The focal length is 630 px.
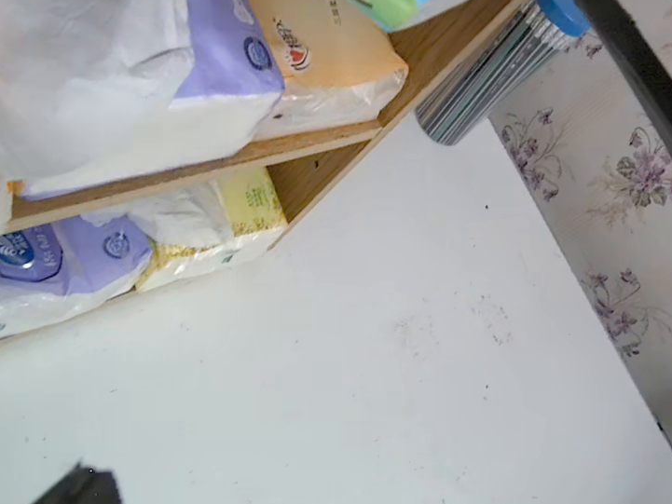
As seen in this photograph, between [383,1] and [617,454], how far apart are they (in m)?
0.607

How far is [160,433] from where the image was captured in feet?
1.402

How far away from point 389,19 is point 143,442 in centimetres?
33.1

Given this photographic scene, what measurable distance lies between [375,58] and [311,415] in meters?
0.260

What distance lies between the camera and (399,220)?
1.983ft

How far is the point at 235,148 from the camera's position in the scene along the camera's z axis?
299 millimetres

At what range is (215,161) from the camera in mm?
305

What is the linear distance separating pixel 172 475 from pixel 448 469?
0.714 feet

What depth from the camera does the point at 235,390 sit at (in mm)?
461

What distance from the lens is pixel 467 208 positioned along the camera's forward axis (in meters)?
0.666

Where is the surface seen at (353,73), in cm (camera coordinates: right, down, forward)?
(1.0, -8.7, 31.3)

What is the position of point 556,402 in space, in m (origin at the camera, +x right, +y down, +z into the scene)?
(0.219, 0.135, 0.622)

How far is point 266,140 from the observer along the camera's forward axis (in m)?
0.325

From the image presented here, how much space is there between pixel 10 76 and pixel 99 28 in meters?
0.032

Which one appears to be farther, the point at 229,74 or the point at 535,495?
the point at 535,495

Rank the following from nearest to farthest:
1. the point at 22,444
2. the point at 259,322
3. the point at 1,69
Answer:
the point at 1,69 < the point at 22,444 < the point at 259,322

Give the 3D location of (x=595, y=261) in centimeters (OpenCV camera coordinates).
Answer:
(33.7, 1.0, 78.6)

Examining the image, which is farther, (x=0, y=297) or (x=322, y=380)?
(x=322, y=380)

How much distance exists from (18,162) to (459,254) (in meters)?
0.494

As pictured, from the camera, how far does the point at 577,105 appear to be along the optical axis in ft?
2.468

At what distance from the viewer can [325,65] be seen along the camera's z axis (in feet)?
0.998

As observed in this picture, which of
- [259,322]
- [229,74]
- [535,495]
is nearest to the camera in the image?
[229,74]

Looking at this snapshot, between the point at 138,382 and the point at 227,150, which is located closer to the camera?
the point at 227,150
